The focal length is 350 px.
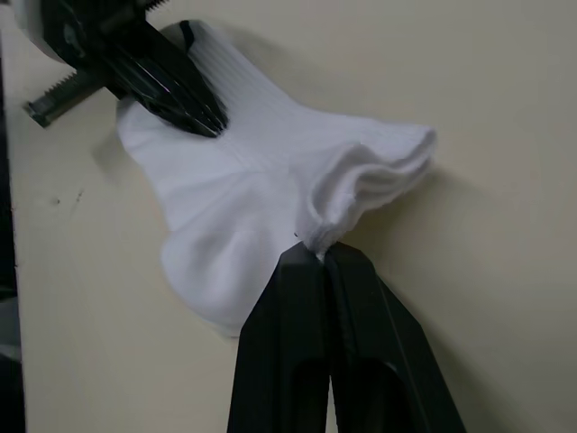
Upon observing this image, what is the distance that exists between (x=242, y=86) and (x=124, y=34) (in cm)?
6.2

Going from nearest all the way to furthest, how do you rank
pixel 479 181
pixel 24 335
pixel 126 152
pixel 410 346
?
1. pixel 410 346
2. pixel 479 181
3. pixel 24 335
4. pixel 126 152

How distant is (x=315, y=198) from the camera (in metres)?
0.091

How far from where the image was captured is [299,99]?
6.75 inches

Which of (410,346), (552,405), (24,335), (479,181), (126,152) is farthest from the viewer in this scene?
(126,152)

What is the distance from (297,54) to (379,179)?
0.118 m

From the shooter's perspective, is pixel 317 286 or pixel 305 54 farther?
pixel 305 54

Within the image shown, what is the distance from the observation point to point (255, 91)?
17.7cm

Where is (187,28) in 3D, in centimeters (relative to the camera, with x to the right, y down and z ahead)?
(-6.1, -11.2, 21.1)

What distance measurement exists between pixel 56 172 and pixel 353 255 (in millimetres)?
216

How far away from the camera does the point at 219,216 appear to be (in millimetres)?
131

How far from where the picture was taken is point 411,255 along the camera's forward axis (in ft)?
0.358

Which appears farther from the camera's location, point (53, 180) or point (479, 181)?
point (53, 180)

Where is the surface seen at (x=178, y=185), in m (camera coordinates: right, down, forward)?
(-0.050, -0.014, 0.163)

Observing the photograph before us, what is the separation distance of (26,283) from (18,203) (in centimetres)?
7.0

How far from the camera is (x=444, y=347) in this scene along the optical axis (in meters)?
0.097

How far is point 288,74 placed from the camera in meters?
0.184

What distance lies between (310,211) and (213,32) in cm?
16.5

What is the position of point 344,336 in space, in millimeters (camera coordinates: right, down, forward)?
(10, 21, 62)

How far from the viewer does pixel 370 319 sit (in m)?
0.063

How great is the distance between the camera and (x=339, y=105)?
16.0 centimetres

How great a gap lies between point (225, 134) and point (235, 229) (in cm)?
6.4

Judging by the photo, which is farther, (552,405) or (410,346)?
(552,405)
